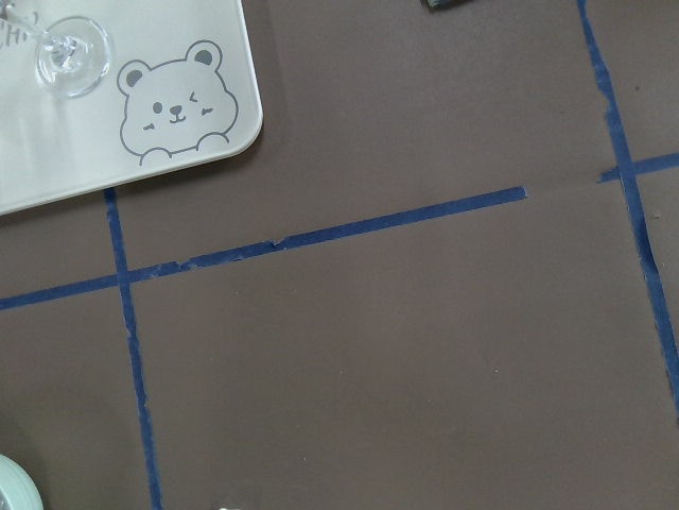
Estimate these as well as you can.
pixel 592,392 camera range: 350 millimeters
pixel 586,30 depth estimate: 368 millimeters
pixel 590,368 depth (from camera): 352 millimeters
